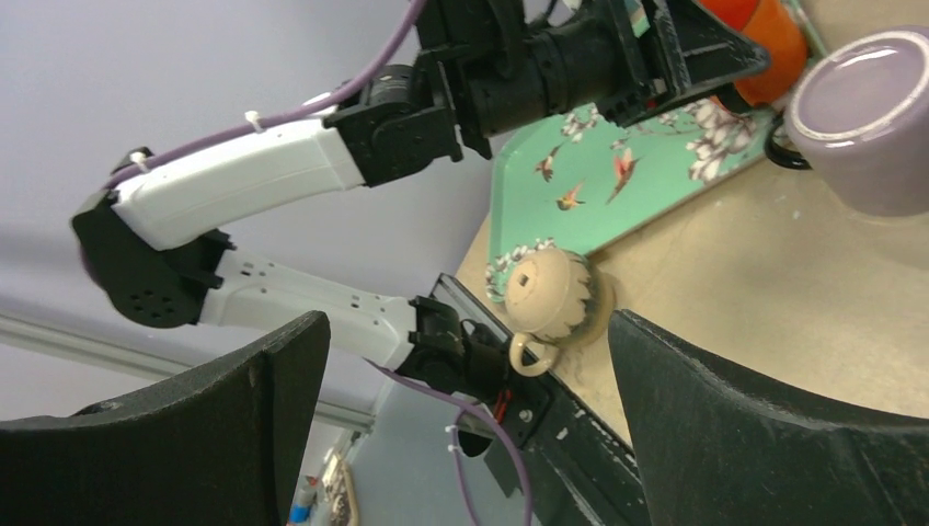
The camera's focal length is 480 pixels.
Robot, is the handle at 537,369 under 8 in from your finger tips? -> no
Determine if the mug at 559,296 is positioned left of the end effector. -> no
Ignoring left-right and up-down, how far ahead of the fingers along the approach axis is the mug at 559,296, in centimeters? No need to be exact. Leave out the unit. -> 18
